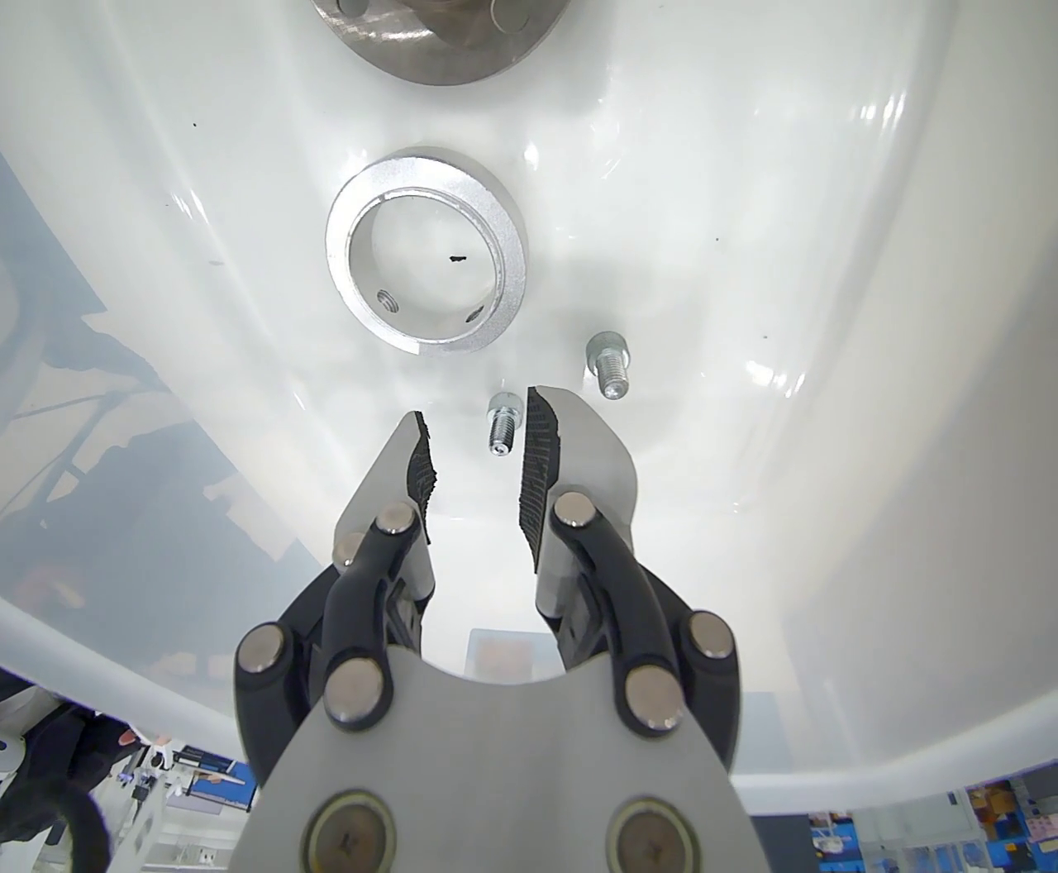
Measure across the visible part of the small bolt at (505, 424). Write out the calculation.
Actual size ≈ 2.2 cm
Endpoints: (505, 392), (505, 455)
Size in the image = 455 − 392 = 63 px
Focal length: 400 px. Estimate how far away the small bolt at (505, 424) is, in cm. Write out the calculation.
Distance from the camera = focal length × actual size ÷ size in the image = 400 × 2.2 ÷ 63 = 14.0 cm
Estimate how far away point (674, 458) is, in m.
0.148
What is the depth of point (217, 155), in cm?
9.4
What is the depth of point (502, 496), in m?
0.175
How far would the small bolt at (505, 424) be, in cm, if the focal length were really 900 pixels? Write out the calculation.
Distance from the camera = focal length × actual size ÷ size in the image = 900 × 2.2 ÷ 63 = 31.4 cm
